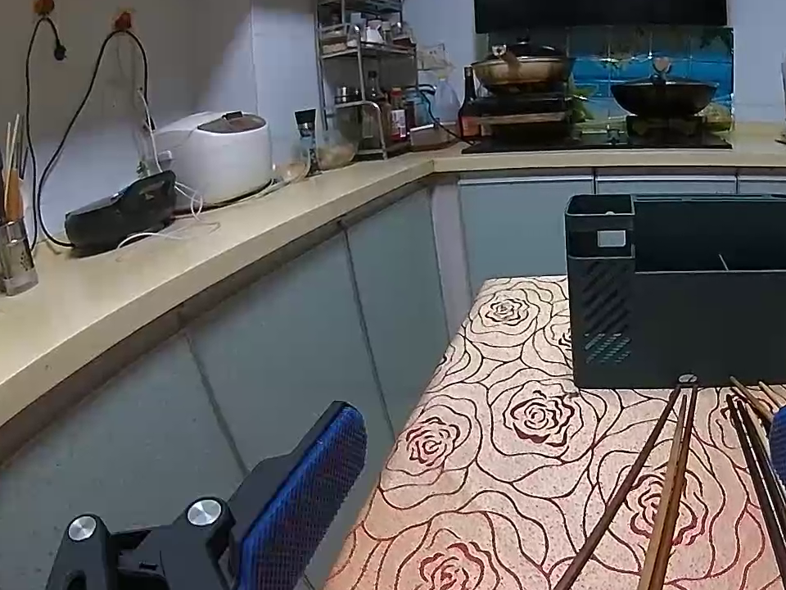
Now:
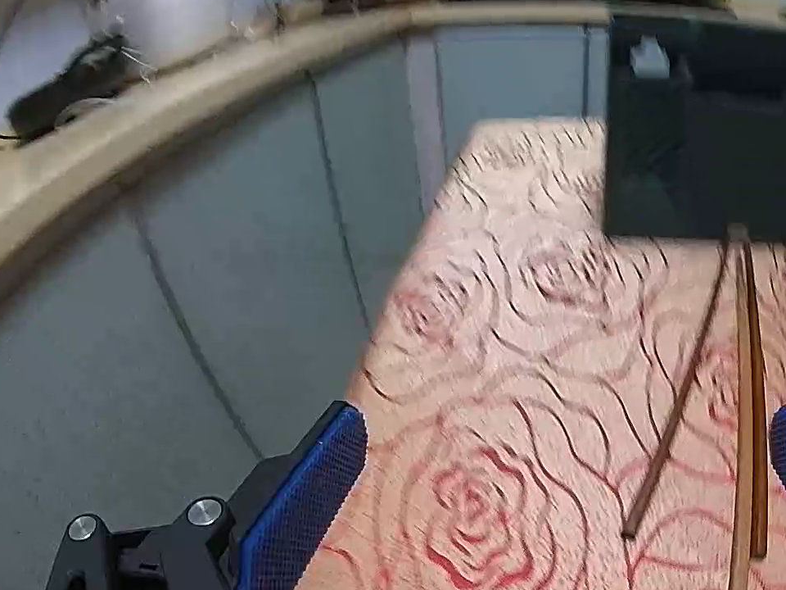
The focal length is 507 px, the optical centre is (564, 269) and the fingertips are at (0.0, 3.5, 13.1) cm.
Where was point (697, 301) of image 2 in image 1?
[640, 439]
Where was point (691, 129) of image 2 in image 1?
[640, 298]
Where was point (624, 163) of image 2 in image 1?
[586, 327]
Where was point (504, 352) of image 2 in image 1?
[482, 477]
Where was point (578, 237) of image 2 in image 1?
[554, 386]
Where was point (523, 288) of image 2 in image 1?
[503, 429]
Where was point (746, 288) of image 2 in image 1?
[683, 428]
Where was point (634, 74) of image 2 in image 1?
[597, 246]
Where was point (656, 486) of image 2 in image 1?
[578, 575]
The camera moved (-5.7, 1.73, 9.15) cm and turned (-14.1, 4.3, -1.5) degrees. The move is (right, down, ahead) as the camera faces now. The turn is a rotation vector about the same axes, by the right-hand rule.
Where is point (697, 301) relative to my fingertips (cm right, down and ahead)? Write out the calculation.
Same point in image 1: (640, 439)
Lens distortion: small
With the camera's turn undone = (640, 439) rotated by (14.1, -4.3, 1.5) degrees = (596, 309)
Shift in x = 596 - 697 = -101 px
Pixels from centre = 596 - 564 = 32 px
Depth = (focal length * move right - pixels from centre * move ahead) / shift = (507 * (-5.7) - 32 * 9.15) / (-101) = (-2889.9 - 292.8) / (-101) = -3182.7 / (-101) = 31.5 cm
Right of the camera ≈ 8.5 cm
Down from the camera ≈ 2.0 cm
Offset = (right, down, depth) - fingertips = (8.5, 2.0, 31.5) - (0.0, 3.5, 13.1) = (8.5, -1.5, 18.4) cm
Between the fingers? no
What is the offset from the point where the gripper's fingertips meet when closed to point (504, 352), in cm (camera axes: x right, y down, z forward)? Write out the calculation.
Same point in image 1: (482, 477)
Lens distortion: too large to triangulate
Depth ≈ 27.9 cm
Right of the camera = (x - centre x) * depth / focal length = (504 - 564) * 27.9 / 507 = -3.3 cm
Down from the camera = (y - centre y) * depth / focal length = (352 - 269) * 27.9 / 507 = 4.6 cm
Offset = (right, down, depth) - fingertips = (-3.3, 4.6, 27.9) - (0.0, 3.5, 13.1) = (-3.3, 1.1, 14.8) cm
Between the fingers? no
